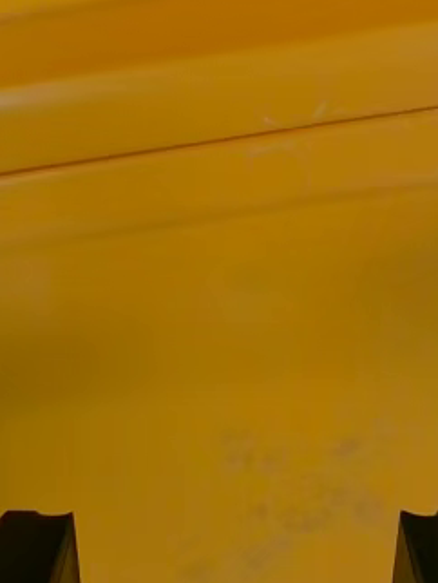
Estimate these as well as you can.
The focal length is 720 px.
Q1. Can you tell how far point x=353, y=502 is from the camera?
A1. 0.257 m

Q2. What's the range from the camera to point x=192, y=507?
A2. 0.257 m

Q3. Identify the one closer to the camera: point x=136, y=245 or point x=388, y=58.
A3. point x=388, y=58

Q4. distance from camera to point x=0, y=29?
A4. 0.169 m

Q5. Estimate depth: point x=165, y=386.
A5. 0.232 m

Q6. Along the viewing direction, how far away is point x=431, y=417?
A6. 0.239 m

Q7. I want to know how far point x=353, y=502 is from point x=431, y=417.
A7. 0.042 m

